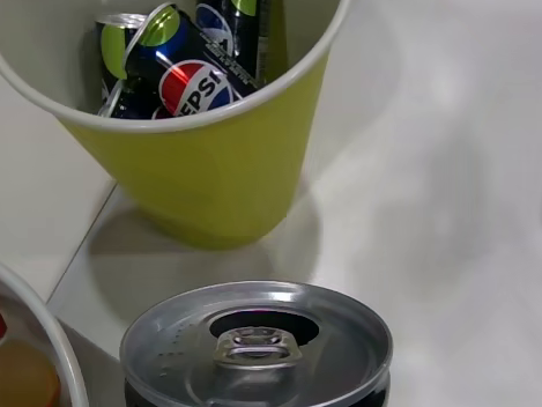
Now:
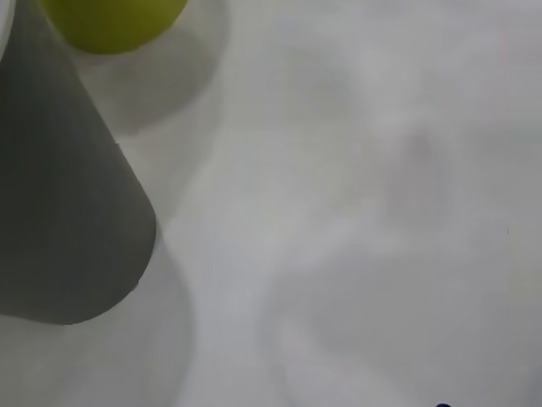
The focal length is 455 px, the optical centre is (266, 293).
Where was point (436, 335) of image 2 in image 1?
out of view
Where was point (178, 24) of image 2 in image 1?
[264, 243]
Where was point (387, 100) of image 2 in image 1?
out of view
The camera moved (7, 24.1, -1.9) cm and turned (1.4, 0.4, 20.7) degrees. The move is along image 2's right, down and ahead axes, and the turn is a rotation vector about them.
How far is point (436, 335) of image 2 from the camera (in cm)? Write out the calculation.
Same point in image 1: out of view, so can't triangulate
Estimated depth ~ 34.4 cm
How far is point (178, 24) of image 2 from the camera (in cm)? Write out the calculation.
Same point in image 1: (264, 243)
Lens distortion: small
With the camera's turn undone = (264, 243) rotated by (-1.4, -0.4, -20.7) degrees = (245, 258)
Parallax in y = 258 - 24 = 234 px
Pixels from centre = 258 - 293 = -35 px
Depth = (focal length * move down - pixels from centre * move ahead) / parallax = (455 * 24.1 - (-35) * (-1.9)) / 234 = (10965.5 - 66.5) / 234 = 10899 / 234 = 46.6 cm
